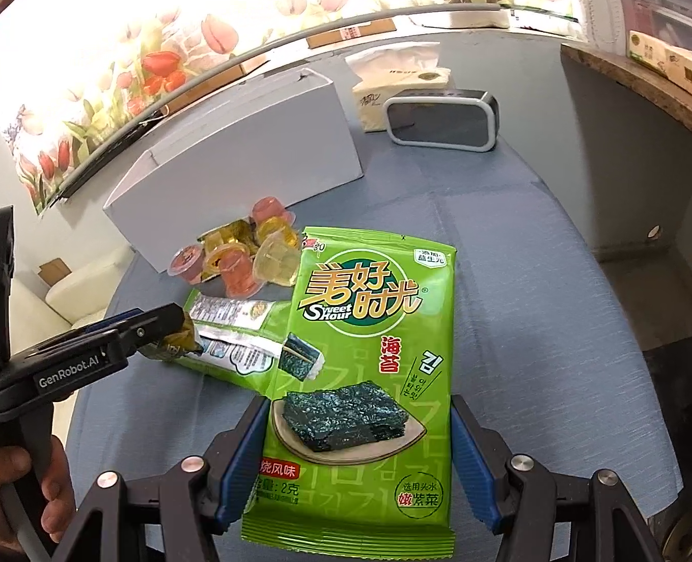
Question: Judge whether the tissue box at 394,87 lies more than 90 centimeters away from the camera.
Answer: No

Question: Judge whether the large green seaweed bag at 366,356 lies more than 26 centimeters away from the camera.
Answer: No

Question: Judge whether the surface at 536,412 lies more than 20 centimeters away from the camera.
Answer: No

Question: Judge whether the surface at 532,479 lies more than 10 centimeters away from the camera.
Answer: No

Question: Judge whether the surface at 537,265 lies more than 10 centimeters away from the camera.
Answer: Yes

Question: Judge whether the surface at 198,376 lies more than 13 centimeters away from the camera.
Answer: Yes

